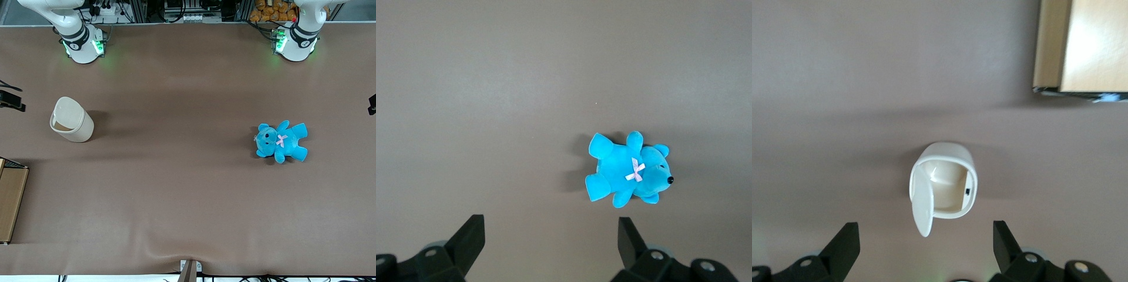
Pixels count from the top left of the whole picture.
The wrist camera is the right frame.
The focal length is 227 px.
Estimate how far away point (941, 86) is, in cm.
51.8
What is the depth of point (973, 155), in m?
0.557
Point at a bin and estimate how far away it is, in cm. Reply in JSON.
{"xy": [945, 187], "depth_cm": 50.9}
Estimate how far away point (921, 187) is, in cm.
44.4
